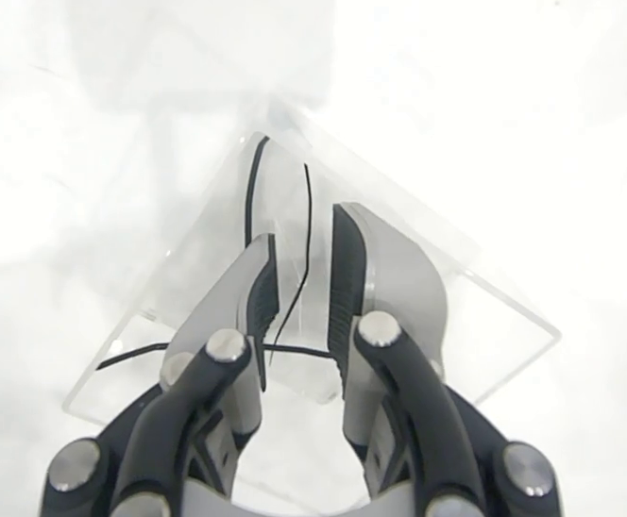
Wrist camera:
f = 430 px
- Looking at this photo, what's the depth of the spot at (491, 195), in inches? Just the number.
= 5.3
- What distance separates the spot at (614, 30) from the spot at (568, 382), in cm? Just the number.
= 13.4
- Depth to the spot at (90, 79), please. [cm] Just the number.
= 11.0
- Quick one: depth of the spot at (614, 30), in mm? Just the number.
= 111
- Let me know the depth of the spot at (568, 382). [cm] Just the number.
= 18.0
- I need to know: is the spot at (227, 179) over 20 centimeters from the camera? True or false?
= false
